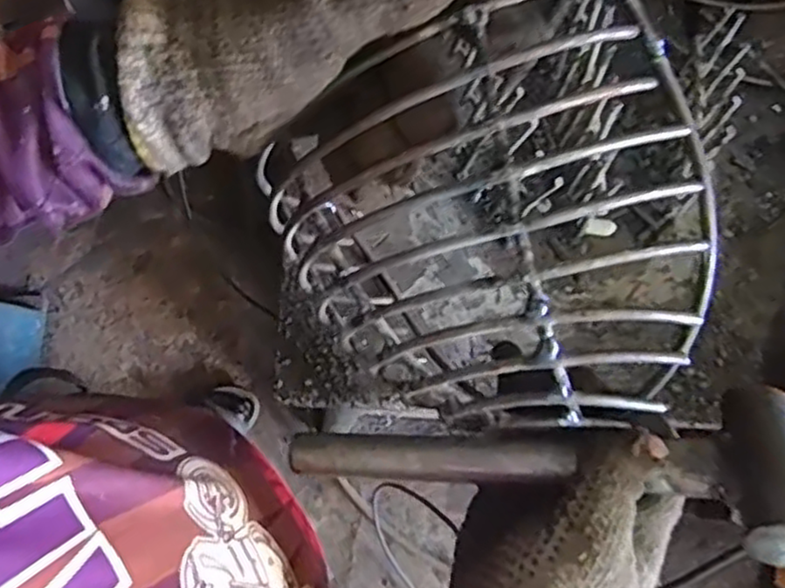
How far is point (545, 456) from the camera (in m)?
0.323
